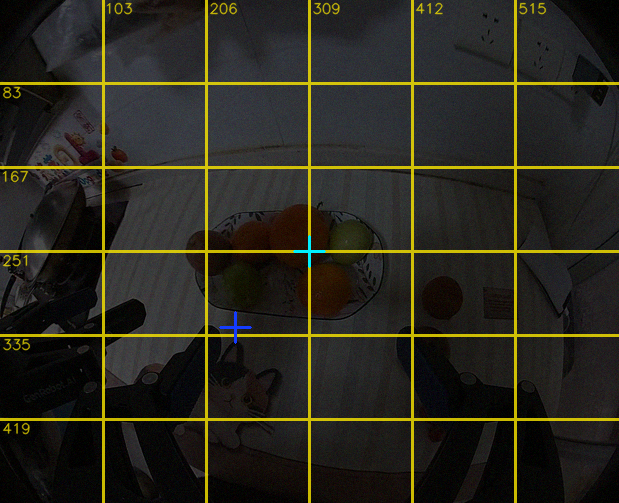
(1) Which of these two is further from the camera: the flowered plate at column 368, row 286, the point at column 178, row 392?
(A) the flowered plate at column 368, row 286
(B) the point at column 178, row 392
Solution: (A)
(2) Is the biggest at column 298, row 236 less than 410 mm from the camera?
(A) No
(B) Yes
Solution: (B)
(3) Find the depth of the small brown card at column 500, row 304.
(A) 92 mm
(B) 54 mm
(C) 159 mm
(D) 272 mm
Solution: (D)
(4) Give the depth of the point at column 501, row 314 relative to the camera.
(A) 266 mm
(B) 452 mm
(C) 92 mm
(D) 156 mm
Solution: (A)
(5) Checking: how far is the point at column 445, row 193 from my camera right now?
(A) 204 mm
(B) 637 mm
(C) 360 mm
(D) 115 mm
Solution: (C)
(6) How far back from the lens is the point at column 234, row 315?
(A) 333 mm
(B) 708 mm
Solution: (A)
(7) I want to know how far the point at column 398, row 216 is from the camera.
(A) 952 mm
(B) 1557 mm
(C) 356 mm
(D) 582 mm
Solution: (C)
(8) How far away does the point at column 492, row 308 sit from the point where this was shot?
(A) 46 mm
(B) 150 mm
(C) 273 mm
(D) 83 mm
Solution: (C)
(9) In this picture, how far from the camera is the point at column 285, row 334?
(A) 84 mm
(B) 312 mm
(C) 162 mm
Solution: (B)
